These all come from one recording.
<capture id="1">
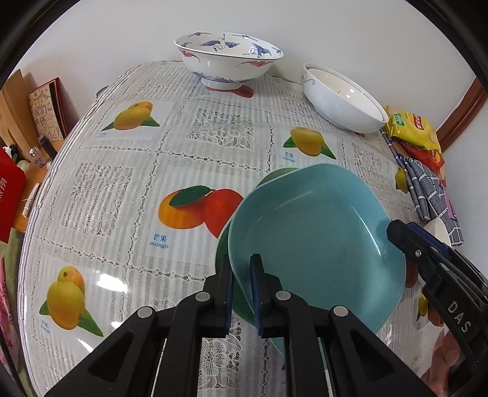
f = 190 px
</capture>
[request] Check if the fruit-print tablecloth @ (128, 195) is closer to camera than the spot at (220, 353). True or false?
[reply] False.
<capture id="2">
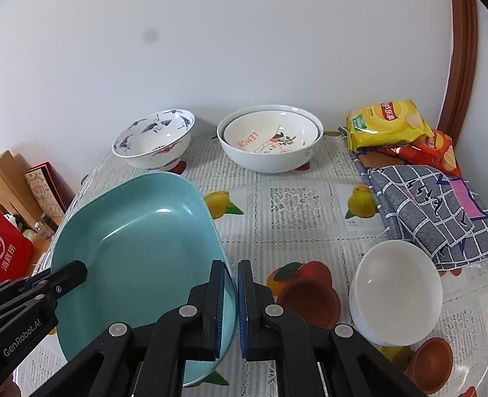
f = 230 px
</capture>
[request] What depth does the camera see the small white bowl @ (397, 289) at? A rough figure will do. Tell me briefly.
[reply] 23 cm, roughly.
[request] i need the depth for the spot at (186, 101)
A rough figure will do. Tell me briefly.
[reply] Roughly 47 cm.
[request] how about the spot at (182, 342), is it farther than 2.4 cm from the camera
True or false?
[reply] True.
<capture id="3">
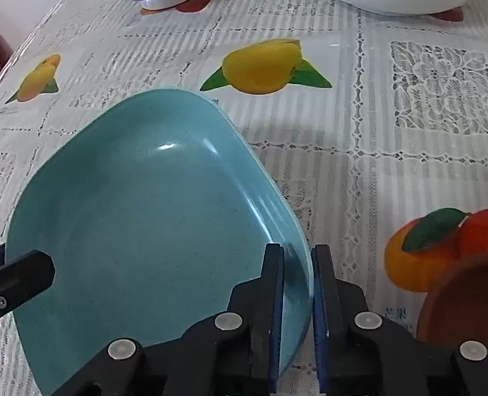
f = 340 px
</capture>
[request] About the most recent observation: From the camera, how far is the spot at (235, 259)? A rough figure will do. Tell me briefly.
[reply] Around 16 cm.
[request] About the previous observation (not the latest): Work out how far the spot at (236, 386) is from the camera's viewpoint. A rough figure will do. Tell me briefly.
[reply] Somewhere near 18 cm.
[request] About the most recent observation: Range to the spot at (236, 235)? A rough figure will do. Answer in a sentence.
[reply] That's 16 cm.
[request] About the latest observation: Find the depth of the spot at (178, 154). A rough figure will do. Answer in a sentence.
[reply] It's roughly 18 cm from the lens.
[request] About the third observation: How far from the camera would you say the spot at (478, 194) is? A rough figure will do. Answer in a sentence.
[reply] It's about 16 cm away.
